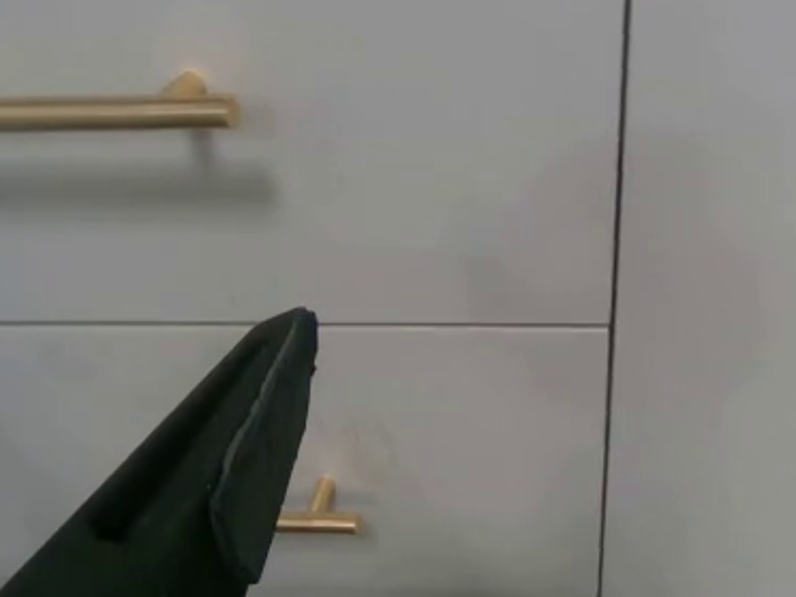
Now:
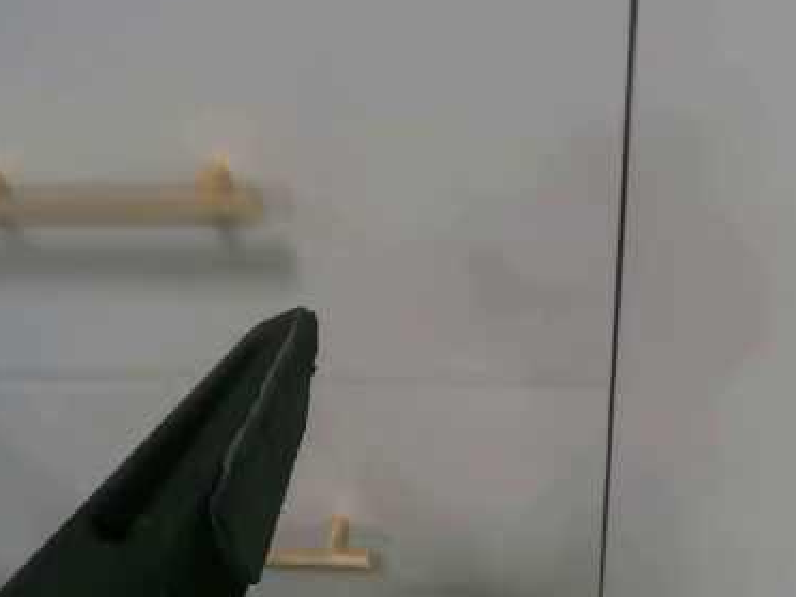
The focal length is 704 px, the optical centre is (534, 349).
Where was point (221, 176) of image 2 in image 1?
[194, 84]
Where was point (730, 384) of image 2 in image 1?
[739, 332]
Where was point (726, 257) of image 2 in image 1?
[735, 186]
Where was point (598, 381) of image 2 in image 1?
[598, 329]
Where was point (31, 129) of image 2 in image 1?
out of view
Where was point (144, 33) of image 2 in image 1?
out of view
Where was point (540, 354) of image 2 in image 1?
[536, 297]
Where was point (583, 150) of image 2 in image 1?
[581, 60]
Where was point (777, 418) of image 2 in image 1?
[789, 372]
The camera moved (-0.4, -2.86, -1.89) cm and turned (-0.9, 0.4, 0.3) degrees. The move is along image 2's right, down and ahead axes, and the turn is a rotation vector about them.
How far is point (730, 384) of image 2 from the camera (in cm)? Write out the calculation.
In image 1: (739, 332)
Lens distortion: small
With the camera's turn undone = (739, 332) rotated by (0.9, -0.4, -0.3) degrees = (734, 320)
Disparity in y = 320 − 384 = -64 px
Pixels from centre = 320 − 349 = -29 px
Depth = (focal length × move down − pixels from centre × move ahead) / disparity = (704 × (-2.86) − (-29) × (-1.89)) / (-64) = (-2013.44 − 54.81) / (-64) = -2068.25 / (-64) = 32.3 cm
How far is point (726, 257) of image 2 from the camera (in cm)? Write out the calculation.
In image 1: (735, 186)
Lens distortion: small
With the camera's turn undone = (735, 186) rotated by (0.9, -0.4, -0.3) degrees = (730, 174)
Disparity in y = 174 − 257 = -83 px
Pixels from centre = 174 − 349 = -175 px
Depth = (focal length × move down − pixels from centre × move ahead) / disparity = (704 × (-2.86) − (-175) × (-1.89)) / (-83) = (-2013.44 − 330.75) / (-83) = -2344.19 / (-83) = 28.2 cm
